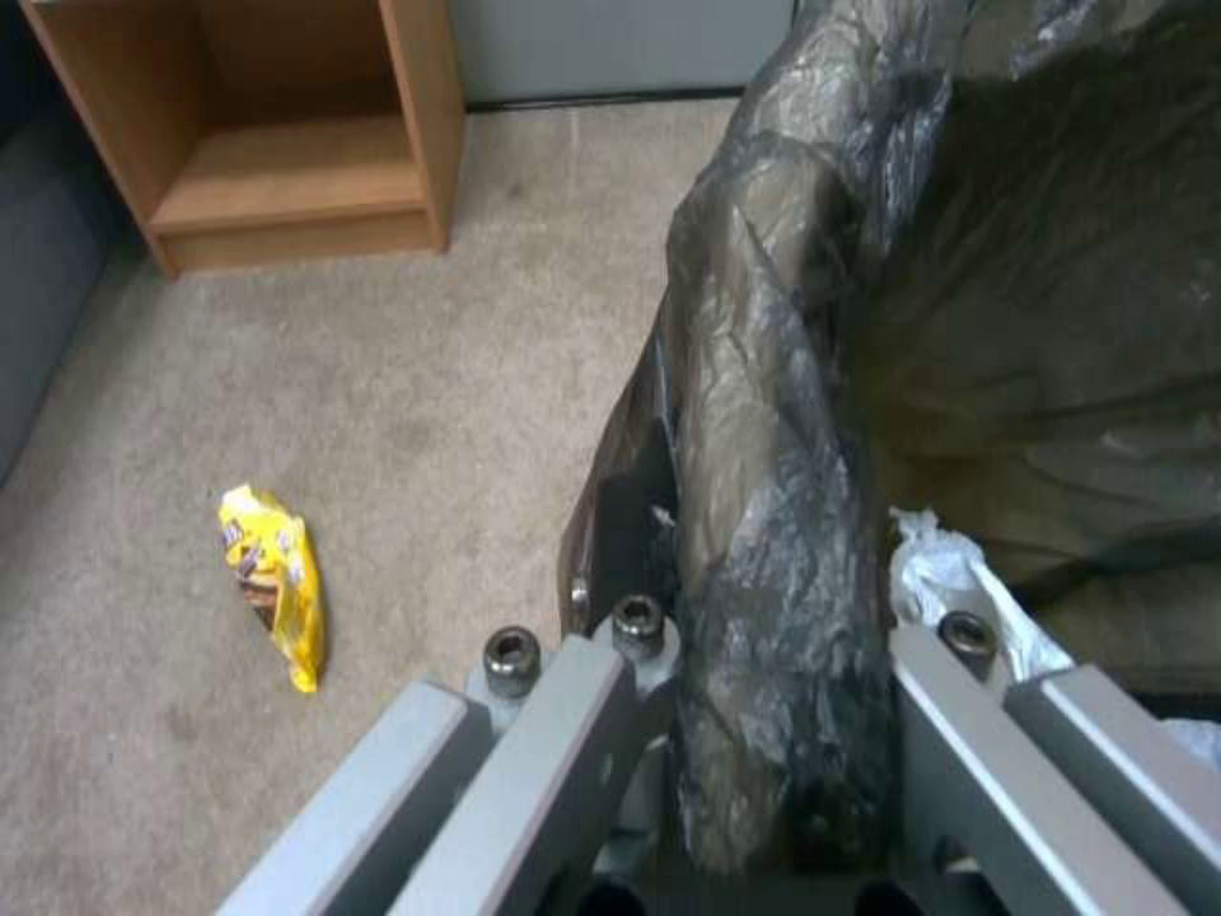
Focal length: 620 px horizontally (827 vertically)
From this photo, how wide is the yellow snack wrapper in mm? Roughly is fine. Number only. 72
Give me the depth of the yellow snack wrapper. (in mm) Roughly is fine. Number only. 600
